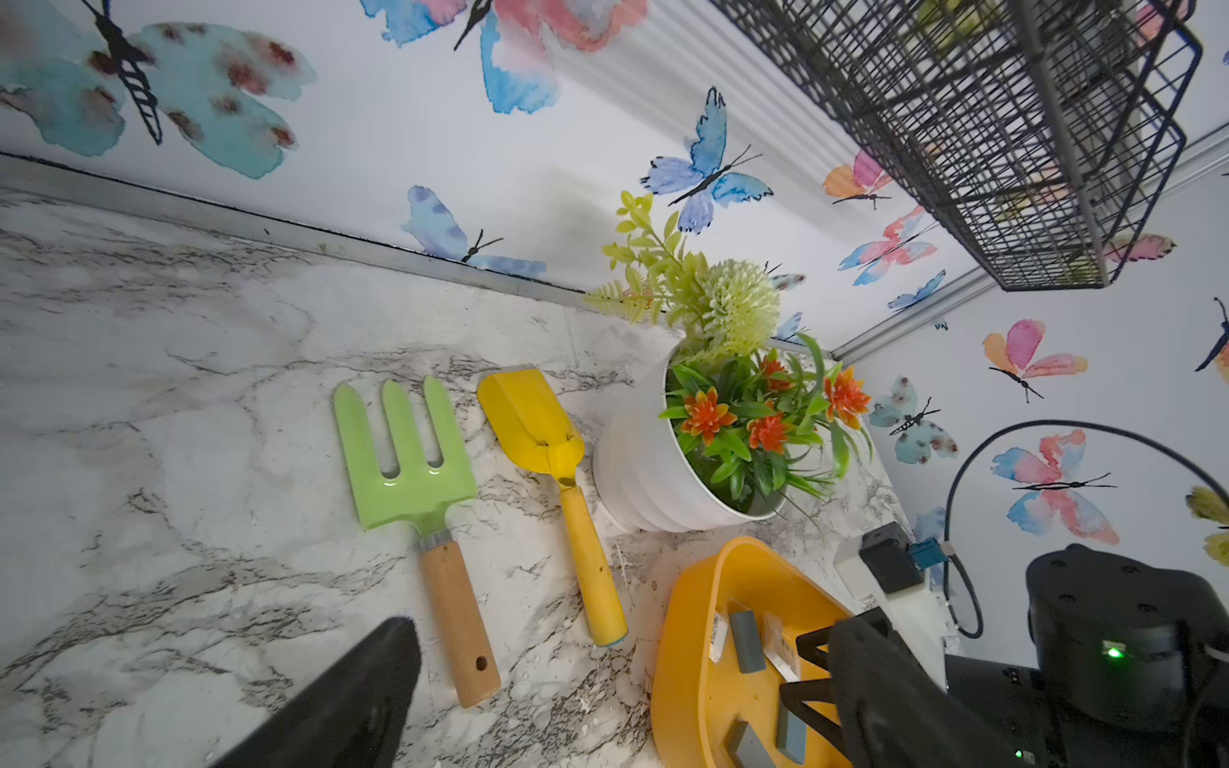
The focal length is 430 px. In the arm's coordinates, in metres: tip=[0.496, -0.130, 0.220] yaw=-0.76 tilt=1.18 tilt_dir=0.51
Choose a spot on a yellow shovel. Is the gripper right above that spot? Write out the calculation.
Yellow shovel: at (539, 438)
Spot straight below the gripper: (396, 684)
Gap right in the image ≈ 0.050 m
Gap up in the image ≈ 0.142 m
Image right, in the arm's axes = (cos(yaw), sin(yaw)) = (cos(-0.76), sin(-0.76)) = (0.725, -0.689)
Image up, in the arm's axes = (-sin(yaw), cos(yaw)) = (0.689, 0.725)
Move = gap right × image right + gap up × image up = 0.050 × (0.725, -0.689) + 0.142 × (0.689, 0.725) = (0.134, 0.068) m
Target = tip + move = (0.496, -0.130) + (0.134, 0.068) = (0.630, -0.062) m
Distance to move = √(0.134² + 0.068²) = 0.150 m
Lined up (within 0.02 m)? 0.150 ≥ 0.02, so no
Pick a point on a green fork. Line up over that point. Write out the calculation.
Green fork: at (416, 497)
Spot straight below the gripper: (396, 684)
Gap right in the image ≈ -0.017 m (measured parallel to the ground, though from here the point appears right of the landing spot)
Gap up in the image ≈ 0.092 m
Image right, in the arm's axes = (cos(yaw), sin(yaw)) = (cos(-0.76), sin(-0.76)) = (0.725, -0.689)
Image up, in the arm's axes = (-sin(yaw), cos(yaw)) = (0.689, 0.725)
Move = gap right × image right + gap up × image up = -0.017 × (0.725, -0.689) + 0.092 × (0.689, 0.725) = (0.051, 0.078) m
Target = tip + move = (0.496, -0.130) + (0.051, 0.078) = (0.547, -0.052) m
Distance to move = √(0.051² + 0.078²) = 0.093 m
Lined up before the move (within 0.02 m)? 0.093 ≥ 0.02, so no
